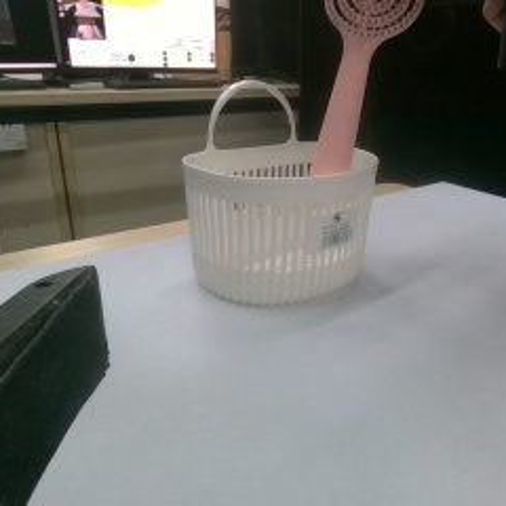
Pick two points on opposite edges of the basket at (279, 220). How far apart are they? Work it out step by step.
Physical size: about 13.8 cm
Opposite edges: (187, 182), (368, 210)
Size in pixels = sqrt((368 - 187)^2 + (210 - 182)^2) = 183 px
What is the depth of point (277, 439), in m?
0.226
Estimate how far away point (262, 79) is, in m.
2.033
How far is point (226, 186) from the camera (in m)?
0.308
